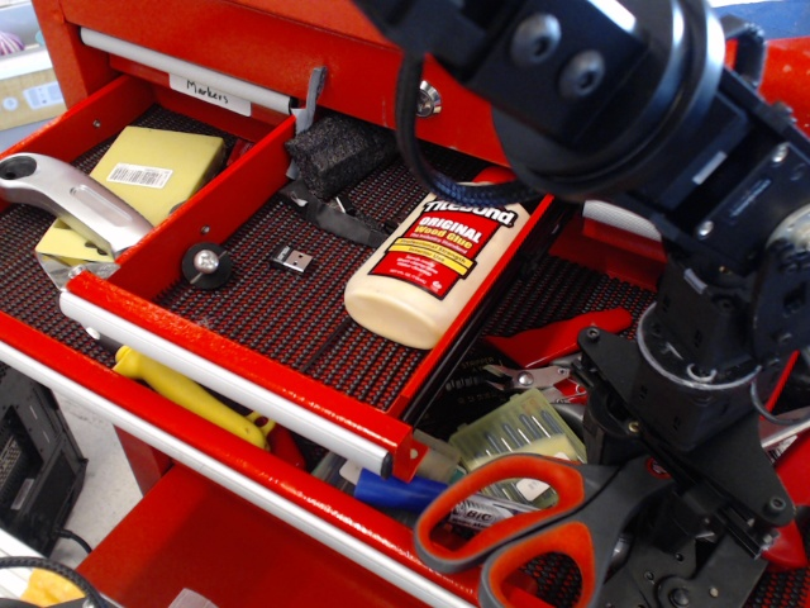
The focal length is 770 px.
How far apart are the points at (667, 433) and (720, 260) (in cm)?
10.2
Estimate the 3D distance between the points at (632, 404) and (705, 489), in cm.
3.9
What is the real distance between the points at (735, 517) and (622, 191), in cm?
17.6
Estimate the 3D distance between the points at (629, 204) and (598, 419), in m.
0.155
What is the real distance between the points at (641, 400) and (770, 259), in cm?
10.2
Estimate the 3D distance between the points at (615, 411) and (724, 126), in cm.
16.6
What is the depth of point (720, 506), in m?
0.272
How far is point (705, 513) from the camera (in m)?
0.272
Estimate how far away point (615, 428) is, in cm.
30.5
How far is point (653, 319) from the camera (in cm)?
25.1
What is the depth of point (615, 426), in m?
0.305
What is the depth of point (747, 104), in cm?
16.2
